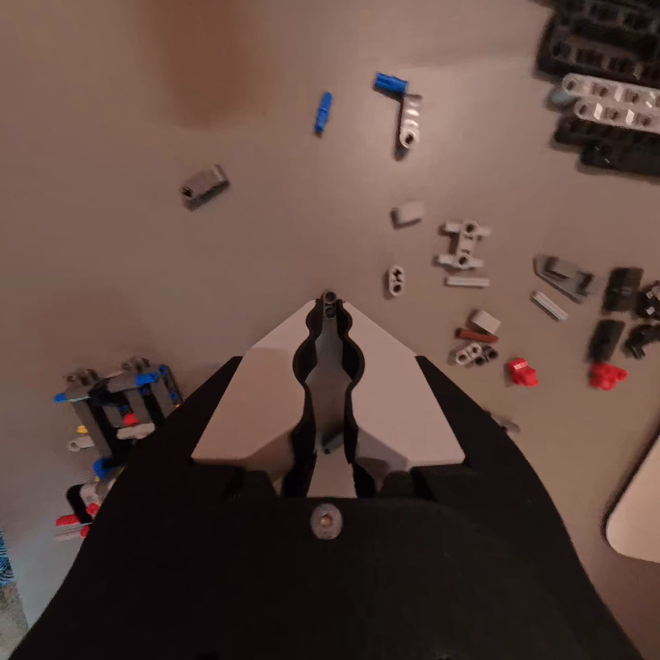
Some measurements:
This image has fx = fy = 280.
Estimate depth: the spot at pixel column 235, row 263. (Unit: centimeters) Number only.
15.0
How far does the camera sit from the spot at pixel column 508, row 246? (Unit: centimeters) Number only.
15.2
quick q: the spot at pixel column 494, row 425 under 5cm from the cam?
No
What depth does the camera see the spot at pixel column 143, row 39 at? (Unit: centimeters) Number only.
12.4
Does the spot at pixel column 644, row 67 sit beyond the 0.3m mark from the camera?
No
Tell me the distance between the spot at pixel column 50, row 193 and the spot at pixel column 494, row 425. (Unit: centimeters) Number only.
21.5
